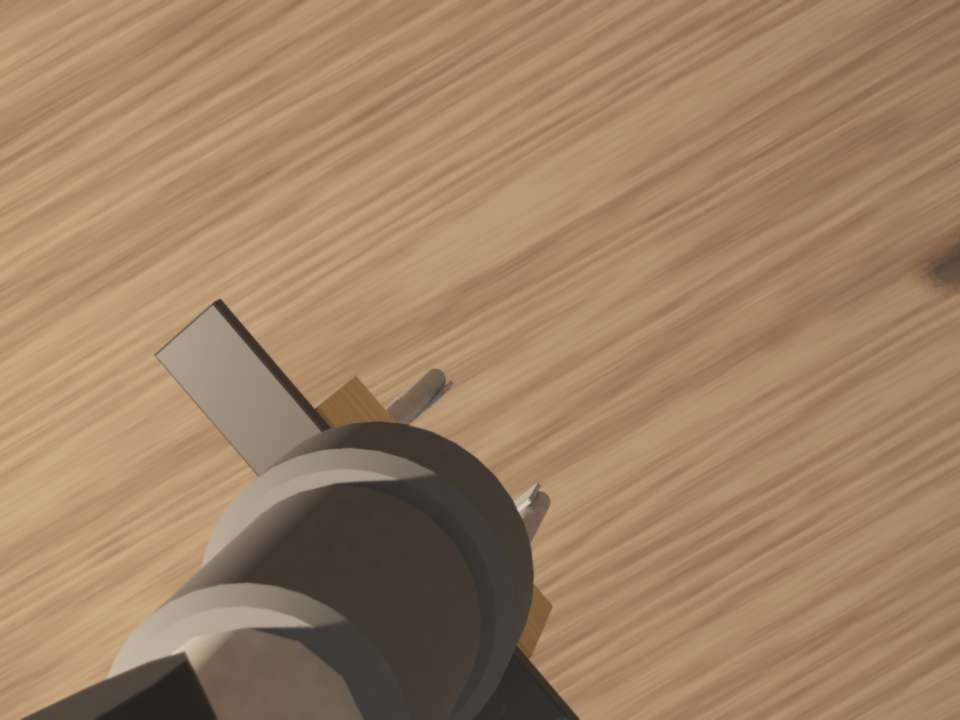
How far does the point at x=274, y=500 lie from the point of view of this shot? [cm] about 39.3 cm
Find the distance between the point at x=243, y=229 and the camera. [cm] about 76.7 cm
From where this photo was taken, how far away is the point at x=282, y=522? [cm] about 36.1 cm
Between the point at x=282, y=522 and the point at x=294, y=379, what's the distance? [cm] about 41.0 cm
How far does the point at x=480, y=651 lie from the point of view of this shot? [cm] about 39.1 cm
How far are the point at x=480, y=651 and the point at x=274, y=500 from each other? [cm] about 5.0 cm
